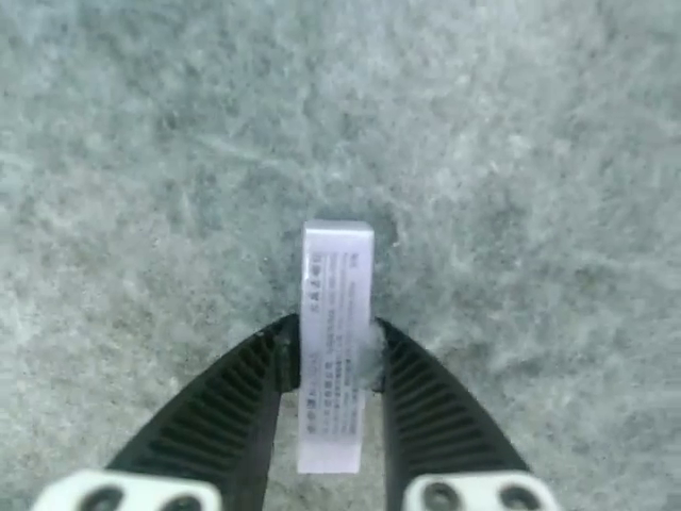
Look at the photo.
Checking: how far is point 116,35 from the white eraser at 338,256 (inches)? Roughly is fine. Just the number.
3
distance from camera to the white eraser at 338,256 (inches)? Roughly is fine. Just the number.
4
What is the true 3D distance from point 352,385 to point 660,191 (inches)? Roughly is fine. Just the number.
3
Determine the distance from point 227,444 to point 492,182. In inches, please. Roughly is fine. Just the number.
3
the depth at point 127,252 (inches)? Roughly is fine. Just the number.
5
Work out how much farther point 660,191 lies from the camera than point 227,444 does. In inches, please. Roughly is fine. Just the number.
1
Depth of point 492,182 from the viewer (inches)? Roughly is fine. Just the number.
4
